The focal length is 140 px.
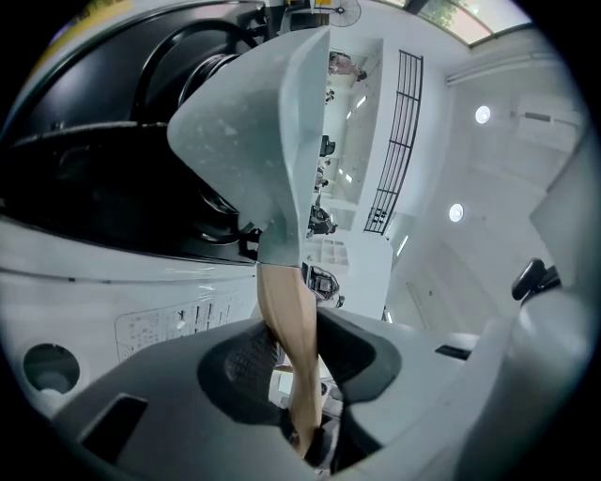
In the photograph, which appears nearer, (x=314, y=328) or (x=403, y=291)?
(x=314, y=328)

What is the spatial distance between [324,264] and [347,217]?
2211 millimetres

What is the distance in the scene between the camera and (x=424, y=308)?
3910mm

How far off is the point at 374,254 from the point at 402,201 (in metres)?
2.354

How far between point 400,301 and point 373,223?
3.696 meters

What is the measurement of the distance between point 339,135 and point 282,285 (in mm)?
5571

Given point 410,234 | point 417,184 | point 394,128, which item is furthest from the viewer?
point 410,234

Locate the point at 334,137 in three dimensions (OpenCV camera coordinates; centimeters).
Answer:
(117.1, -351.4, 417.6)

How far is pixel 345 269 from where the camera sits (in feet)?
10.005

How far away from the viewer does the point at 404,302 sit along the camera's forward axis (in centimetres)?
492.3

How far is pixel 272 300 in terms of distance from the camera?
0.085m

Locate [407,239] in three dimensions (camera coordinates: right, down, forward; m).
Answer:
(4.329, -0.035, 4.981)

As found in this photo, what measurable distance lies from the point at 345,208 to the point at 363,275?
7.556ft

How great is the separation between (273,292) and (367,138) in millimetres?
4968

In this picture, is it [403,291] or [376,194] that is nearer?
[376,194]

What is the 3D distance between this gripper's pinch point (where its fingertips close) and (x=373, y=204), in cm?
491.3

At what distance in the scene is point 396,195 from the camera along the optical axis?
405.1 cm

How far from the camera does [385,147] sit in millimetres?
3305

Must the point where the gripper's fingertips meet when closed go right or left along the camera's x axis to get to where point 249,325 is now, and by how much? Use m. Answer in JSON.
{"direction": "left", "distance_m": 0.042}

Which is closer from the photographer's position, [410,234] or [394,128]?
[394,128]

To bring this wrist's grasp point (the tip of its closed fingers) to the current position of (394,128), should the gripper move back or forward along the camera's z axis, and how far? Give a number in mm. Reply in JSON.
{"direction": "forward", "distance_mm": 2859}

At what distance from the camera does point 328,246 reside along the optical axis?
137.11 inches

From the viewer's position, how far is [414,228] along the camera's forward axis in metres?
4.657

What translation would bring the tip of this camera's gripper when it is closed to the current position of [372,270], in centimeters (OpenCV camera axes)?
(170.3, 66.7, 302.5)

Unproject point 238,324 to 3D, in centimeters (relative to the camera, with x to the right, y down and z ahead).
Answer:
(-4.2, 5.7, 8.3)

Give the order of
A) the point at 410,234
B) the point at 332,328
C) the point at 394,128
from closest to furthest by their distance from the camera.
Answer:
the point at 332,328, the point at 394,128, the point at 410,234

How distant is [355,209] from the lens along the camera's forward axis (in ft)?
14.194
